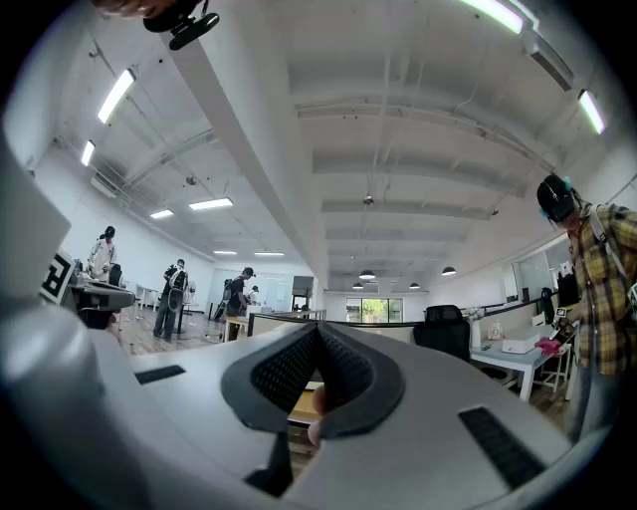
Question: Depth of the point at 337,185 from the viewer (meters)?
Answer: 3.203

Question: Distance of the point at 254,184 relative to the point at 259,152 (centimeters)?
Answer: 32.9

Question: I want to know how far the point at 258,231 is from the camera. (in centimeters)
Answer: 487.2

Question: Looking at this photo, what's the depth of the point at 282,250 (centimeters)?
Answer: 580.3

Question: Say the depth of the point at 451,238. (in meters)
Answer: 4.397

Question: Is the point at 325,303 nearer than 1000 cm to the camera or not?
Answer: yes

